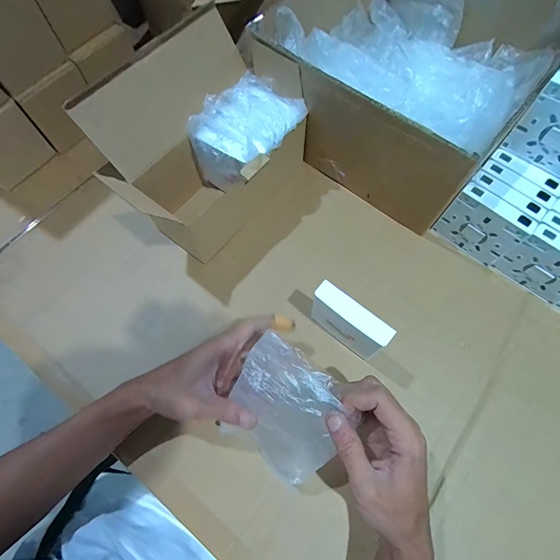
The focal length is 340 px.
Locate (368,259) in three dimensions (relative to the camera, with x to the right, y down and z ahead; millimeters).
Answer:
(122, -28, 466)

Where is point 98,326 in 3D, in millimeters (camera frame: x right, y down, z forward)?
(-228, 58, 426)

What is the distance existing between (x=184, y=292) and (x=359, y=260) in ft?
0.783

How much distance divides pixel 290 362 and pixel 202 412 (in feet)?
0.289

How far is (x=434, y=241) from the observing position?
0.463 meters

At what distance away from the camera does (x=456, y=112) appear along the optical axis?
48.1 centimetres

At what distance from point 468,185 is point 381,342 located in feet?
0.722

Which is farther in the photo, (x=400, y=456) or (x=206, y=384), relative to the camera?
(x=206, y=384)

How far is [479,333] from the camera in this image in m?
0.411

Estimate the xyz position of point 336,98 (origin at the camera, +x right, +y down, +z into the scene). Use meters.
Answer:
(0.064, -0.205, 0.383)

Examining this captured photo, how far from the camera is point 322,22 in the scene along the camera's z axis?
1.598ft

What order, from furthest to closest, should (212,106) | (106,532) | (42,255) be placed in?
(42,255) > (212,106) > (106,532)

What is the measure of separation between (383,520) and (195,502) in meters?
0.192

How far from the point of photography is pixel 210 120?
0.407 m

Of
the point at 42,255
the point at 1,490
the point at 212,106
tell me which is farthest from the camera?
the point at 42,255

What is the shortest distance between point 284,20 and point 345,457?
491mm

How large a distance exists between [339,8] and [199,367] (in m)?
0.539

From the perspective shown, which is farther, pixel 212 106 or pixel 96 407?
pixel 212 106

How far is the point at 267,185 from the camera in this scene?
1.630 ft

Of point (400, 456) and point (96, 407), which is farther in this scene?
point (96, 407)

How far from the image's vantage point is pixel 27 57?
0.454 meters

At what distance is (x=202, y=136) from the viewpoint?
40.4 cm

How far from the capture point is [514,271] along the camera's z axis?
42.6 cm
